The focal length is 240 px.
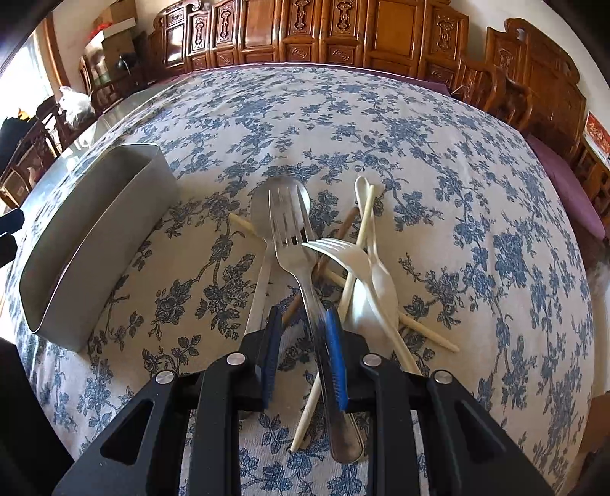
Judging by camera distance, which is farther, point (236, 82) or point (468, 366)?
point (236, 82)

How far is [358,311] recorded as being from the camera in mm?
131

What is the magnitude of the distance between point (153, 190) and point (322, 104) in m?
0.28

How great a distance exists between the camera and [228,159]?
0.23m

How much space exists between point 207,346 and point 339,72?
1.917 ft

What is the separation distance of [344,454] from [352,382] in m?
0.07

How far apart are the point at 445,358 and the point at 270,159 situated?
233 mm

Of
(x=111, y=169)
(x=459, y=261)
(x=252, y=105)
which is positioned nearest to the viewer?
(x=459, y=261)

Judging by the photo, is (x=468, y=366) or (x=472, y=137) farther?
(x=472, y=137)

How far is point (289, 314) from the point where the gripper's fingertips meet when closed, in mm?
18

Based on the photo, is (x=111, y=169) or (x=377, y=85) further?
(x=377, y=85)

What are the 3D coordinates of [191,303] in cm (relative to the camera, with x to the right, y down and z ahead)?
(-7.8, 3.3, 15.0)

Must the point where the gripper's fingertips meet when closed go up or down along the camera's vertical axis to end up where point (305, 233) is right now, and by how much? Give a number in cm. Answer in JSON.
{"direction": "up", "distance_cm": 5.3}

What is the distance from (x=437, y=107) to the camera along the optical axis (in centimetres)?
32.5

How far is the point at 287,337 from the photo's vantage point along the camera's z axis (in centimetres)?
13.7

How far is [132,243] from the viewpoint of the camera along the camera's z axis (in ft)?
0.55

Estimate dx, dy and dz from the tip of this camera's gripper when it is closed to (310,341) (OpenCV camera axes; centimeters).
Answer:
(0.3, 1.4, 0.6)

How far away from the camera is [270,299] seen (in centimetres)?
15.1

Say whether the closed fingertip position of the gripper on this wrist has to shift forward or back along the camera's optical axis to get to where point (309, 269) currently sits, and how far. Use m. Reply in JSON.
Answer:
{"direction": "forward", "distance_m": 0.019}

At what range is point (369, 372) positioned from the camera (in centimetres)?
7.1

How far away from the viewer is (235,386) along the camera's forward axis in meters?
0.07

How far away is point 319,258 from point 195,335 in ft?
0.32

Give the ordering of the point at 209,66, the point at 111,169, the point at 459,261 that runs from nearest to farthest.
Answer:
the point at 459,261, the point at 111,169, the point at 209,66

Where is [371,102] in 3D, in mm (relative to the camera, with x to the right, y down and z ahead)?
(112, -256, 314)

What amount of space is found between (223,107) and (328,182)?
27.1 centimetres

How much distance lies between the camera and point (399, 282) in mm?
153

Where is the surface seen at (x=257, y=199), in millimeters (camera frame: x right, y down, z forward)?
(-33, -41, 161)
